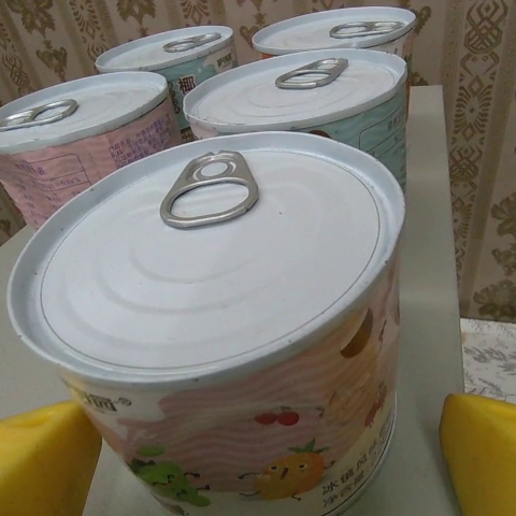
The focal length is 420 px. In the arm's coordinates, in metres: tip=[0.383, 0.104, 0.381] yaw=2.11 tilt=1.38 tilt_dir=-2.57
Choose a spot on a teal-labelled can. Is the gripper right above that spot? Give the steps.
Teal-labelled can: pixel (342, 96)
Going straight down, the gripper lands at: (270, 417)
Gap right in the image ≈ 0.029 m
Gap up in the image ≈ 0.074 m
Image right, in the arm's axes = (cos(yaw), sin(yaw)) = (cos(2.11), sin(2.11)) = (-0.513, 0.858)
Image up, in the arm's axes = (-sin(yaw), cos(yaw)) = (-0.858, -0.513)
Move = gap right × image right + gap up × image up = 0.029 × (-0.513, 0.858) + 0.074 × (-0.858, -0.513) = (-0.078, -0.013) m
Goal = tip + move = (0.383, 0.104) + (-0.078, -0.013) = (0.305, 0.091) m
Distance to move = √((-0.078)² + (-0.013)²) = 0.079 m
Lined up (within 0.02 m)? 0.079 ≥ 0.02, so no
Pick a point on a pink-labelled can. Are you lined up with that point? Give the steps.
Pink-labelled can: pixel (60, 139)
Going straight down, the gripper lands at: (270, 417)
Gap right in the image ≈ -0.061 m
Gap up in the image ≈ 0.079 m
Image right, in the arm's axes = (cos(yaw), sin(yaw)) = (cos(2.11), sin(2.11)) = (-0.513, 0.858)
Image up, in the arm's axes = (-sin(yaw), cos(yaw)) = (-0.858, -0.513)
Move = gap right × image right + gap up × image up = -0.061 × (-0.513, 0.858) + 0.079 × (-0.858, -0.513) = (-0.036, -0.093) m
Goal = tip + move = (0.383, 0.104) + (-0.036, -0.093) = (0.347, 0.011) m
Distance to move = √((-0.036)² + (-0.093)²) = 0.100 m
Lined up (within 0.02 m)? 0.100 ≥ 0.02, so no
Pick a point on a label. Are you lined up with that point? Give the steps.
Label: pixel (41, 180)
Going straight down, the gripper lands at: (270, 417)
Gap right in the image ≈ -0.074 m
Gap up in the image ≈ 0.079 m
Image right, in the arm's axes = (cos(yaw), sin(yaw)) = (cos(2.11), sin(2.11)) = (-0.513, 0.858)
Image up, in the arm's axes = (-sin(yaw), cos(yaw)) = (-0.858, -0.513)
Move = gap right × image right + gap up × image up = -0.074 × (-0.513, 0.858) + 0.079 × (-0.858, -0.513) = (-0.030, -0.104) m
Goal = tip + move = (0.383, 0.104) + (-0.030, -0.104) = (0.353, 0.000) m
Distance to move = √((-0.030)² + (-0.104)²) = 0.108 m
Lined up (within 0.02 m)? 0.108 ≥ 0.02, so no
